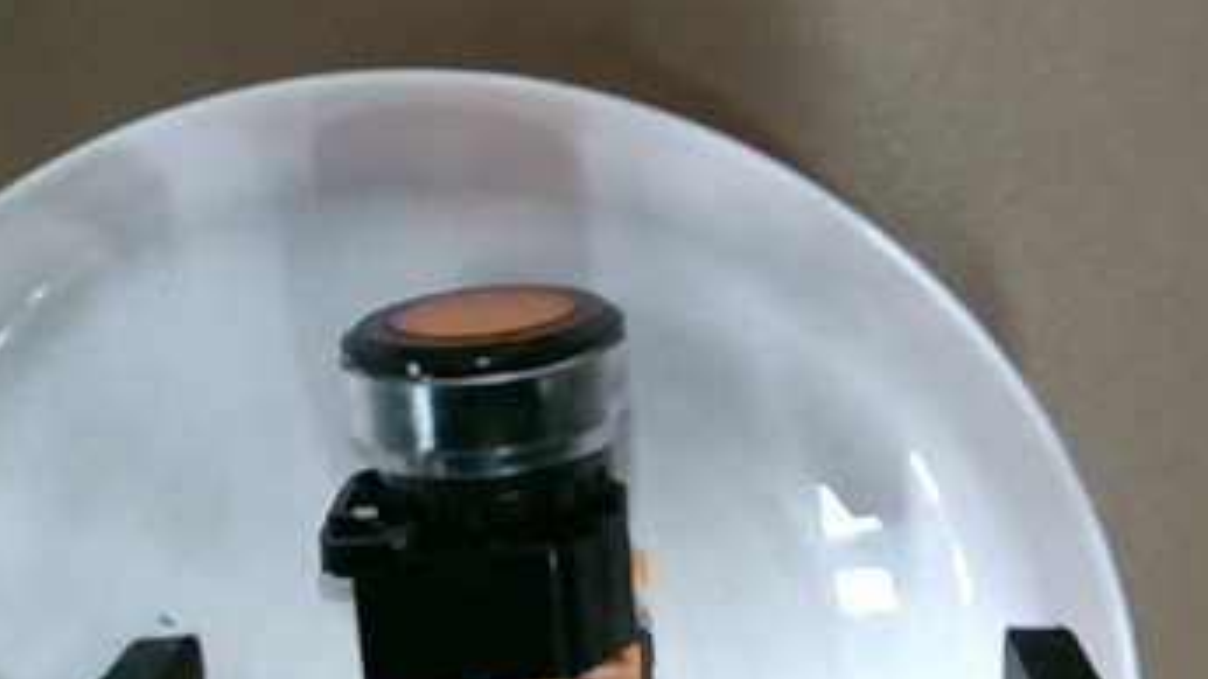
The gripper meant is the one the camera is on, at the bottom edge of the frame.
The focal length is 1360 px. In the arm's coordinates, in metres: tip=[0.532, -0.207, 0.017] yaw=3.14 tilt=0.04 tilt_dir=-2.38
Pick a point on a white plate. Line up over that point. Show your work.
White plate: at (68, 446)
Spot straight below the gripper: (605, 655)
Gap right in the image: about -0.073 m
Gap up in the image: about 0.021 m
Image right, in the arm's axes = (cos(yaw), sin(yaw)) = (cos(3.14), sin(3.14)) = (-1.000, 0.002)
Image up, in the arm's axes = (-sin(yaw), cos(yaw)) = (-0.002, -1.000)
Move = gap right * image right + gap up * image up = -0.073 * (-1.000, 0.002) + 0.021 * (-0.002, -1.000) = (0.073, -0.021) m
Goal = tip + move = (0.532, -0.207) + (0.073, -0.021) = (0.605, -0.228) m
Distance to move = sqrt(0.073^2 + (-0.021)^2) = 0.076 m
Lined up to begin with (within 0.02 m)? 0.076 >= 0.02, so no
